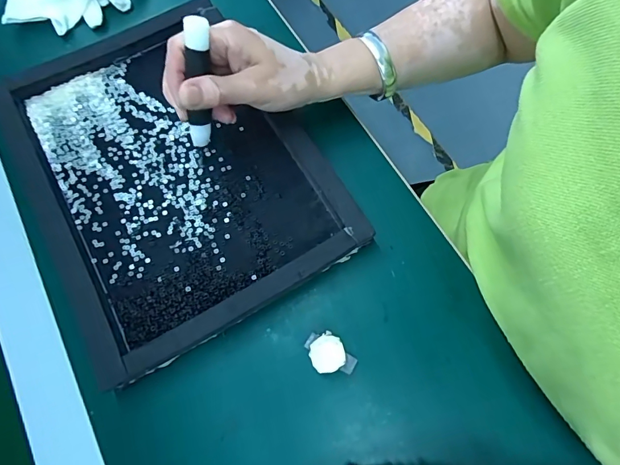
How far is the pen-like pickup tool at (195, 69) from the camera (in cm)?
30.0
